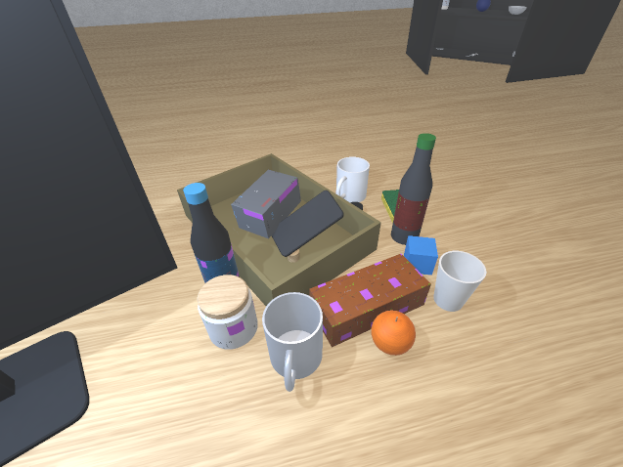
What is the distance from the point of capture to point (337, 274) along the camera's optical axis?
629 millimetres

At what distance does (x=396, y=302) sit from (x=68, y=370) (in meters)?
0.514

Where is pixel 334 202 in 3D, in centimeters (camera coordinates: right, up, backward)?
(4.6, 6.0, -63.4)

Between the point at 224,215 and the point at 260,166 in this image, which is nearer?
the point at 224,215

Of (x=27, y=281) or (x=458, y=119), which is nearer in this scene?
(x=27, y=281)

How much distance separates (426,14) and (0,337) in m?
1.900

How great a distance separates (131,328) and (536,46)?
1811 mm

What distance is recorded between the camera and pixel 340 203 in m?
0.699

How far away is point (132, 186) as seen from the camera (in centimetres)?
40.2

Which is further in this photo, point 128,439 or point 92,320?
point 92,320

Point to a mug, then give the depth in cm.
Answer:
(352, 180), 76.6 cm

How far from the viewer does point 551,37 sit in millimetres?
1387

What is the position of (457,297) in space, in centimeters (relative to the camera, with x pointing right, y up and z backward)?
(23.9, -10.5, -53.2)

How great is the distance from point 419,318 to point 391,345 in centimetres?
11.0

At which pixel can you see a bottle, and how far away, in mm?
(414, 192), 607 mm

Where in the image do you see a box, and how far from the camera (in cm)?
(267, 203), 62.2 cm

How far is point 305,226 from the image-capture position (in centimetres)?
64.2

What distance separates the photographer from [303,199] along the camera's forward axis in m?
0.817

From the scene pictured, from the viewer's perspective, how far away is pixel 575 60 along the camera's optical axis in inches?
58.61

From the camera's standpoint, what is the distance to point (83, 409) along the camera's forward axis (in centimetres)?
45.0
